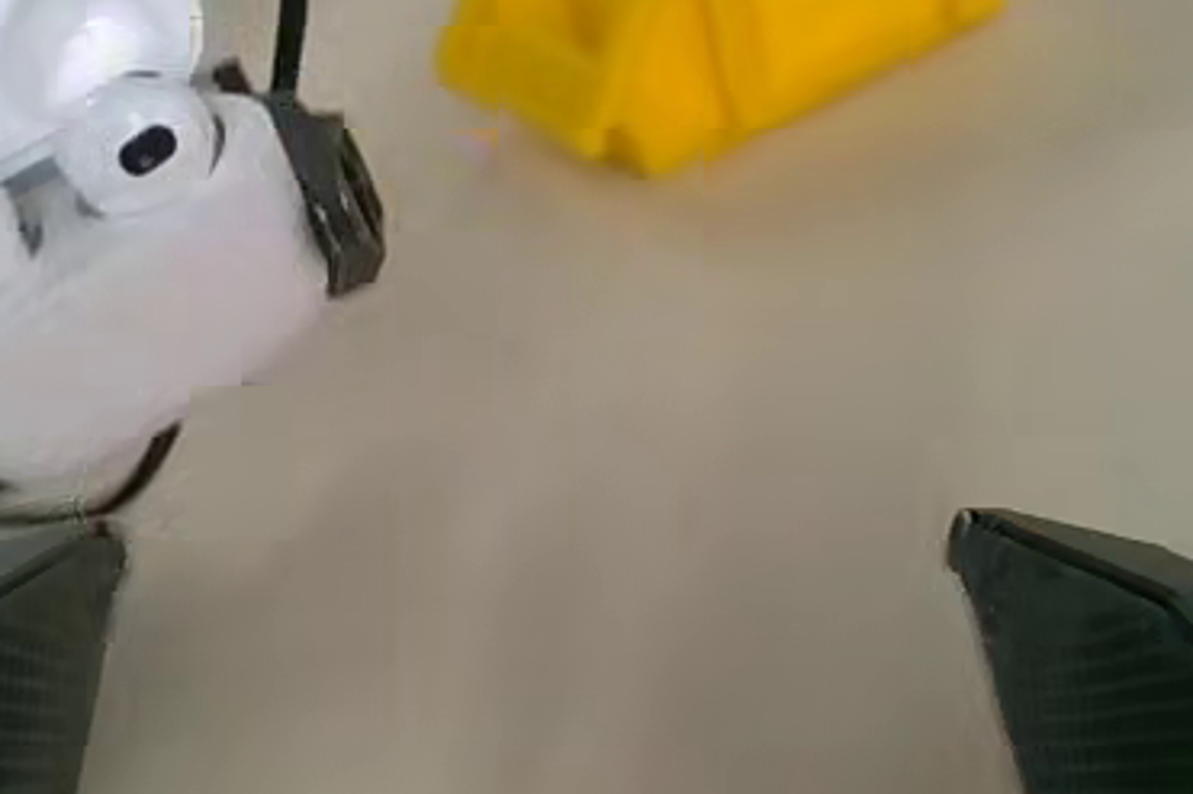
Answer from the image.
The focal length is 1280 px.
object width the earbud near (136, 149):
0.018 m
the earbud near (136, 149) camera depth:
0.141 m
